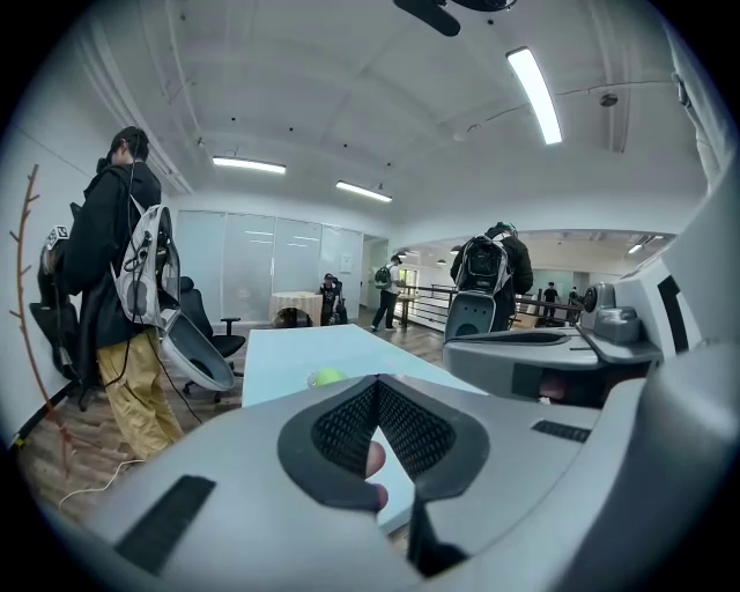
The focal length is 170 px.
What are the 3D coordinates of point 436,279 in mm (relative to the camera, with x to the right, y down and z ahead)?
(1802, -396, 4695)

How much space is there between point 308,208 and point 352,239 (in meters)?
1.313

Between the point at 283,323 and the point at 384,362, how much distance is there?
294.4cm

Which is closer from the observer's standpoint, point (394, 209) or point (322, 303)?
point (322, 303)

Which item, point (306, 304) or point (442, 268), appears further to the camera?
point (442, 268)

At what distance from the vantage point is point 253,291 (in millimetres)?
3166

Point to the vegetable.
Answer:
[330, 378]

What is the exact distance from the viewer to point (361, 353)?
897 mm

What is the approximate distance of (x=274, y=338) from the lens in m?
0.952

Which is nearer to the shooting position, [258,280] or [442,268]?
[258,280]

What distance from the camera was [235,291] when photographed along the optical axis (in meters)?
2.951

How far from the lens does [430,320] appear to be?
4.122 metres

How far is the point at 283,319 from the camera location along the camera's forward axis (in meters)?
3.192

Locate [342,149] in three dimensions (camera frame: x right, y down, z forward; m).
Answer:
(-0.576, -2.848, 2.854)

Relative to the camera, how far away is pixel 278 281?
3.426 meters

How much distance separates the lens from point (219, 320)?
9.199ft

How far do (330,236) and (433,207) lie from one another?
254.5cm

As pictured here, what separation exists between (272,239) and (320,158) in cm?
194.4
